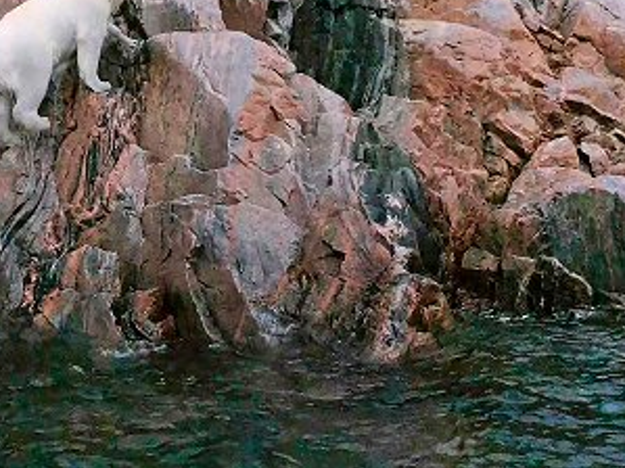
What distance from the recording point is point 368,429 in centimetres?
861

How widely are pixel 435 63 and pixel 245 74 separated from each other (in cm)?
330

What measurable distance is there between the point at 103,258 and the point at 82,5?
3.00 m

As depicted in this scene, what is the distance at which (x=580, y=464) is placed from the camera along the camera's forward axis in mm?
8133

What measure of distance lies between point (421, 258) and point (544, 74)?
14.9 ft

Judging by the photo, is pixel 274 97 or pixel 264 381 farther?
pixel 274 97

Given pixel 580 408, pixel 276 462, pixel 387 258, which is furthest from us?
pixel 387 258

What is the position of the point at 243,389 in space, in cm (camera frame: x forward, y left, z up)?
(943, 63, -140)

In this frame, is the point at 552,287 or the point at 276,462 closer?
the point at 276,462

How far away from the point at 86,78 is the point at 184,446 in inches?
212

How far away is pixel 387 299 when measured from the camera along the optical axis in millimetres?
10985

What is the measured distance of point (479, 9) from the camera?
15.5m

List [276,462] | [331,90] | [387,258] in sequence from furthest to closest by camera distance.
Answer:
[331,90]
[387,258]
[276,462]

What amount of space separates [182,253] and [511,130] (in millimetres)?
5336

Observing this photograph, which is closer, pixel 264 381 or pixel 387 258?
pixel 264 381

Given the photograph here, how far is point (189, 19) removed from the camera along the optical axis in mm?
12883

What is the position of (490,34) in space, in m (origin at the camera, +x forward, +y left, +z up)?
(15.20, -2.50, 2.85)

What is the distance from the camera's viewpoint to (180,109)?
39.4 feet

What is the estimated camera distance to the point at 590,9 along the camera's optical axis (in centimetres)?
1640

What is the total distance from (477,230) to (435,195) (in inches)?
26.1

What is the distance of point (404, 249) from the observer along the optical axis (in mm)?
11881

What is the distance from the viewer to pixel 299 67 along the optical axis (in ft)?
46.4

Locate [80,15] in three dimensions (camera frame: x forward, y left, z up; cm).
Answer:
(1182, 269, 255)
